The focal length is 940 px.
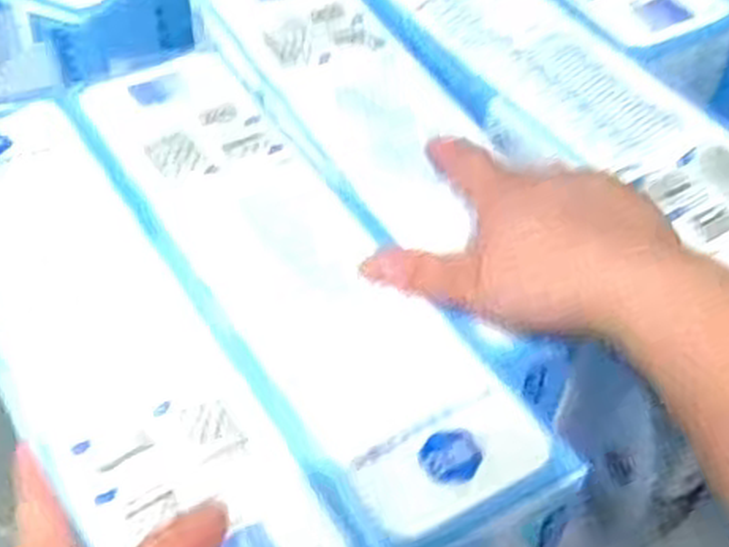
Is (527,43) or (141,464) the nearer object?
(141,464)

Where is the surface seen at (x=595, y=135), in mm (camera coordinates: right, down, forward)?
(114, -68, 478)

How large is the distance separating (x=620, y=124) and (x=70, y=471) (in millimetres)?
316

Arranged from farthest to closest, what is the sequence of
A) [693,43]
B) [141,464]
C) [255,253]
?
[693,43], [255,253], [141,464]

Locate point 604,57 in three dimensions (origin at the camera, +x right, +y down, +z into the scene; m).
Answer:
(0.128, -0.114, 0.518)

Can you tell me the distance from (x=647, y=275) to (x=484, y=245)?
7.2 centimetres

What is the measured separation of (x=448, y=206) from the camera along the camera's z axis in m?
0.435

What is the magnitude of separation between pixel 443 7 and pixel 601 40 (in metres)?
0.088

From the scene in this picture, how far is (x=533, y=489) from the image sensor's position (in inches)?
13.21

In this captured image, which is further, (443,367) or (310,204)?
(310,204)

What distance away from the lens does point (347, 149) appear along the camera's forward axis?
1.533ft

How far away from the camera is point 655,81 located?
1.668ft

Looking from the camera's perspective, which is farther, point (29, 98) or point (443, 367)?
point (29, 98)

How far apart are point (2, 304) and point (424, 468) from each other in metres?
0.190

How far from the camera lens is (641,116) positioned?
19.22 inches

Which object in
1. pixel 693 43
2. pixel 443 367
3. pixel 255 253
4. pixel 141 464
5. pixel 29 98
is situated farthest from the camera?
pixel 693 43

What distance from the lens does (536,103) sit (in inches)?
19.27

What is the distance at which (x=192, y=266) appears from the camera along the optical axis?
0.407 m

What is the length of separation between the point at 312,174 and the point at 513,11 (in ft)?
0.546

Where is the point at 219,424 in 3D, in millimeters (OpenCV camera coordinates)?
(-55, 57, 353)

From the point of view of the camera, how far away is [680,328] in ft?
1.061

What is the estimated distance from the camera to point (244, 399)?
1.179 feet

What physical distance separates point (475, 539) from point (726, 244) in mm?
192
